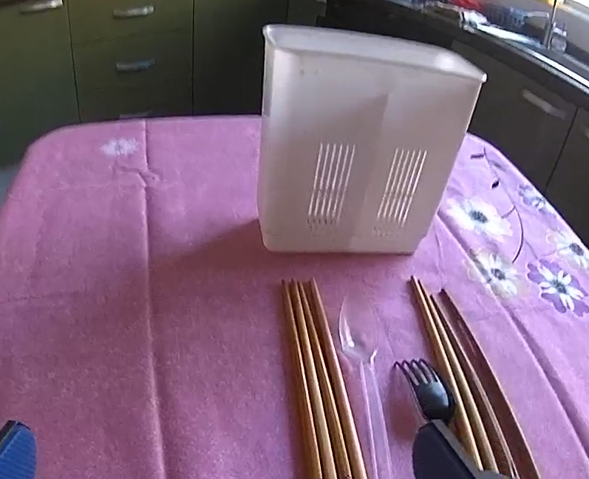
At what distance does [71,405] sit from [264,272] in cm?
16.3

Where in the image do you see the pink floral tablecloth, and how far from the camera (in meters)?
(117, 334), 0.265 meters

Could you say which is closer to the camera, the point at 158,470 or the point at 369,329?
the point at 158,470

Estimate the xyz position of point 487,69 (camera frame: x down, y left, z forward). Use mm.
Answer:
(-428, -488, 1008)

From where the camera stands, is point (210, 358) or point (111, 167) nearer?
point (210, 358)

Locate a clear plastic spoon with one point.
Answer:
(364, 378)

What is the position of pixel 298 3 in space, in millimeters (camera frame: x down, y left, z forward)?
(-950, -47, 1657)

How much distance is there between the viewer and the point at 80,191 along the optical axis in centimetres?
38.2

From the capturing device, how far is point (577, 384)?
0.286 metres

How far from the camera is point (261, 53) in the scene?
1.824 meters

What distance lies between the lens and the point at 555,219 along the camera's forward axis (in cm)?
46.9

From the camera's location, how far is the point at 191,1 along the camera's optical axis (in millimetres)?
1542

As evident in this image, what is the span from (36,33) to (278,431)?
1.643 metres

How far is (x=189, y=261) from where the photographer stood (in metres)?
0.326

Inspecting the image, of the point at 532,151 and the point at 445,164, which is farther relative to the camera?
the point at 532,151

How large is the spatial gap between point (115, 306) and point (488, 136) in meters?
1.042

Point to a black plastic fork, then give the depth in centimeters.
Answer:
(425, 393), 25.4 centimeters

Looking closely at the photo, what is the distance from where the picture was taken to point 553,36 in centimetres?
120.0

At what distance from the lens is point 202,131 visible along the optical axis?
1.625 ft

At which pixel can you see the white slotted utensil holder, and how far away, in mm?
[368,149], 296 mm

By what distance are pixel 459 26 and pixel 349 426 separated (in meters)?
1.117
